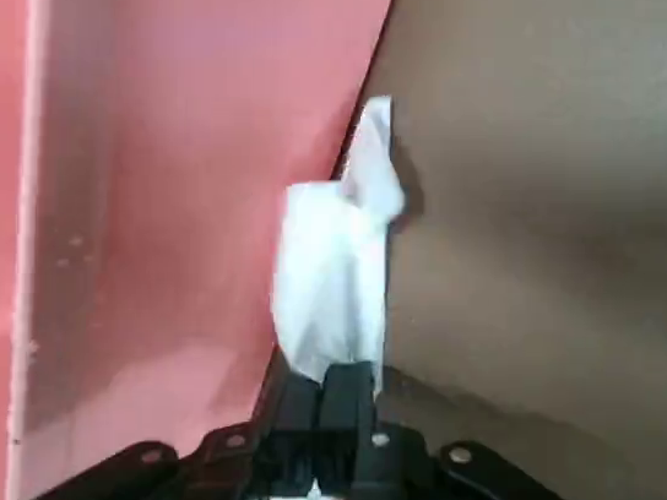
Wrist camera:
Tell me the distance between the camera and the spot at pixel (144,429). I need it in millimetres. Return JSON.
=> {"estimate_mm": 166}
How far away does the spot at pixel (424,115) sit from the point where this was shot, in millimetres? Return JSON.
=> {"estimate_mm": 150}
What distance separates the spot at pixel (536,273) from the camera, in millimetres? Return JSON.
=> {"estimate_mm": 133}
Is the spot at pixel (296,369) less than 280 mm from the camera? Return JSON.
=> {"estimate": true}
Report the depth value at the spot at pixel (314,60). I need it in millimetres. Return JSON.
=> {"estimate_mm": 137}
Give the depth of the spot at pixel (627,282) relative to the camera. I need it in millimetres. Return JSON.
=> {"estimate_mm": 118}
